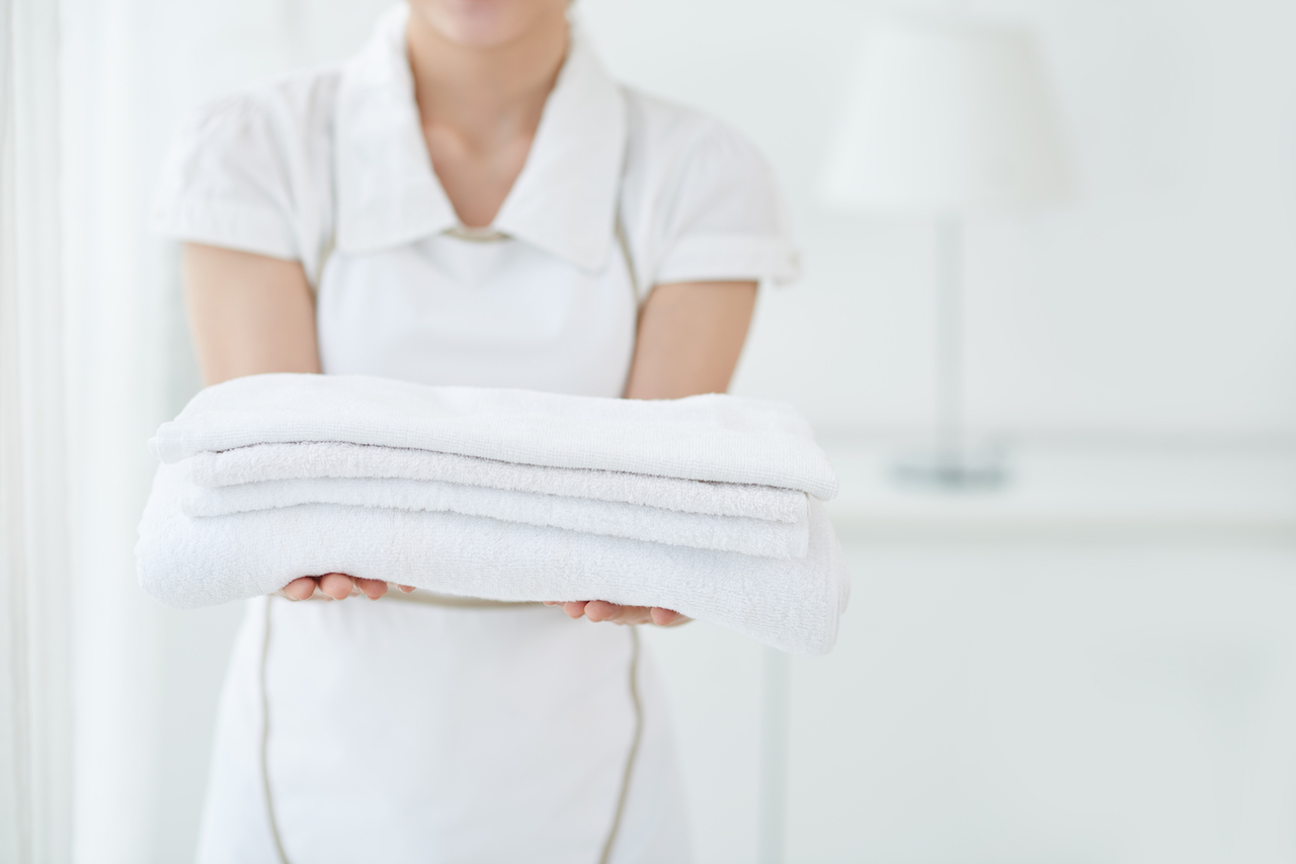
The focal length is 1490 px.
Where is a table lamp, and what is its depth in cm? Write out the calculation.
Pixel: (947, 172)
Endpoints: (943, 24), (954, 488)
Size in pixels = √((954 − 943)² + (488 − 24)²) = 464 px
Real size ≈ 56.7 cm
Depth = focal length × real size / size in pixels = 1490 × 56.7 / 464 = 182.1 cm
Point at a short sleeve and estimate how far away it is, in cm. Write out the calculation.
Pixel: (725, 217)
Endpoints: (712, 121), (732, 278)
Size in pixels = √((732 − 712)² + (278 − 121)²) = 158 px
Real size ≈ 11.9 cm
Depth = focal length × real size / size in pixels = 1490 × 11.9 / 158 = 112.2 cm
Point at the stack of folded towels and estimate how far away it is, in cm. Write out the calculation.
Pixel: (499, 499)
Endpoints: (157, 479), (831, 525)
Size in pixels = √((831 − 157)² + (525 − 479)²) = 676 px
Real size ≈ 38.3 cm
Depth = focal length × real size / size in pixels = 1490 × 38.3 / 676 = 84.4 cm
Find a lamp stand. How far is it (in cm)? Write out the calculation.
Pixel: (950, 387)
Endpoints: (948, 217), (953, 489)
Size in pixels = √((953 − 948)² + (489 − 217)²) = 272 px
Real size ≈ 36.3 cm
Depth = focal length × real size / size in pixels = 1490 × 36.3 / 272 = 198.8 cm
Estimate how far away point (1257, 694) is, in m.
1.758
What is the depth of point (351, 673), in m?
1.066
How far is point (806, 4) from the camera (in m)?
2.003
